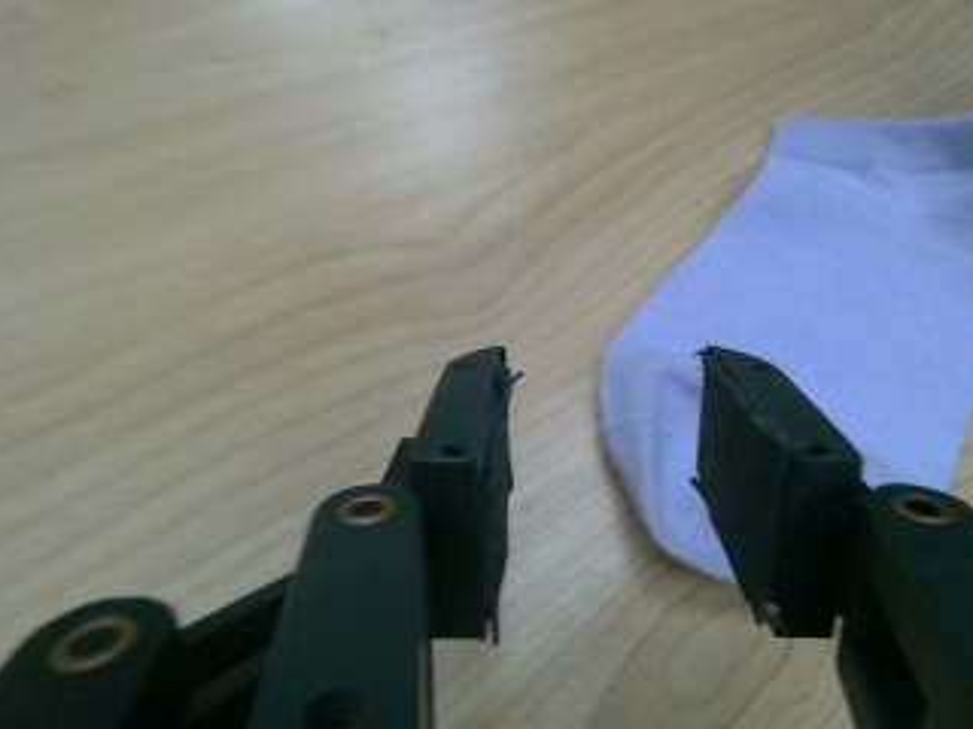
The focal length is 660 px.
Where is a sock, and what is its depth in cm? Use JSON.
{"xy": [871, 265], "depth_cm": 18.8}
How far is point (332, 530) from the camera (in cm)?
6.7
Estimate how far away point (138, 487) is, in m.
0.135
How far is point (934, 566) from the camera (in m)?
0.061
